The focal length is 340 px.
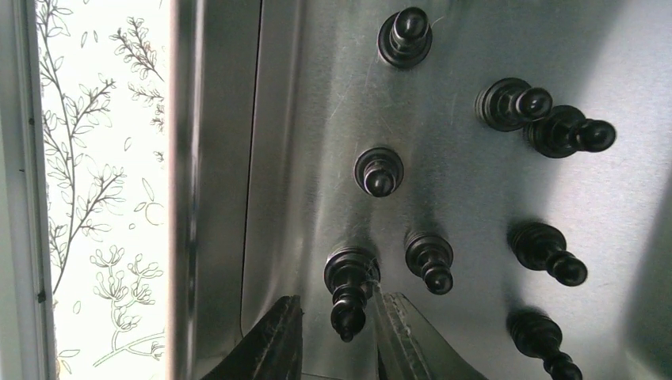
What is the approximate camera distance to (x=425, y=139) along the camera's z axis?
0.109 metres

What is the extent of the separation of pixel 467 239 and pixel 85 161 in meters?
0.142

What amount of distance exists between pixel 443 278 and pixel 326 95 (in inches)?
2.62

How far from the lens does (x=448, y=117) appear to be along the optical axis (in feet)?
0.351

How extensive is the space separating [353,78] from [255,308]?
91mm

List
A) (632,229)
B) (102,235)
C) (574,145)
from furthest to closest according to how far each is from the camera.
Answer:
(102,235) → (632,229) → (574,145)

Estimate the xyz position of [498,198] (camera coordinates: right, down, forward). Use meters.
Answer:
(0.053, 0.002, 0.112)

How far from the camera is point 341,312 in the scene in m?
0.094

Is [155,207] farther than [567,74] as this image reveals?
Yes

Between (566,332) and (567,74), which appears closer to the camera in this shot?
(567,74)

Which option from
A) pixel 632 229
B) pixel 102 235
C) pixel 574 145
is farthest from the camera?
pixel 102 235

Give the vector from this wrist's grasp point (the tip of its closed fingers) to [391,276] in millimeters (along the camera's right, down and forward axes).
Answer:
(18, -4, 27)

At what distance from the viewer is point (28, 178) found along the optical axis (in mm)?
131

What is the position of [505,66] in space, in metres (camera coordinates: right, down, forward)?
(0.051, -0.038, 0.102)

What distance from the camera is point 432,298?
123mm

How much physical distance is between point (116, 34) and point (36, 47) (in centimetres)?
3.5

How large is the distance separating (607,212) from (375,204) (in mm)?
76

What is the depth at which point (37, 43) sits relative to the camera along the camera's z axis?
4.78 inches

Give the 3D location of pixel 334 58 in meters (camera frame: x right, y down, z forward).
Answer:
(-0.001, -0.042, 0.107)

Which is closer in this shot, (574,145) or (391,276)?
(574,145)

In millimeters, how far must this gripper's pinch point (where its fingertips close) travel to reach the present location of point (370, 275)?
21

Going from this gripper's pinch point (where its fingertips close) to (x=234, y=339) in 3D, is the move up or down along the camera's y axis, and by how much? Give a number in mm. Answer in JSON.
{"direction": "down", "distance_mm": 22}

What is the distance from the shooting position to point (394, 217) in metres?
0.116

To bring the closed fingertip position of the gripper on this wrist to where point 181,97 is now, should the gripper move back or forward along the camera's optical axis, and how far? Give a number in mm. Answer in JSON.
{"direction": "back", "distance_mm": 29}

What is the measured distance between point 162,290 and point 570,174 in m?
0.155

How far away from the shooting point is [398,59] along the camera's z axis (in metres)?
0.100

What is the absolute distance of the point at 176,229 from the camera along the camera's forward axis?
0.071 meters
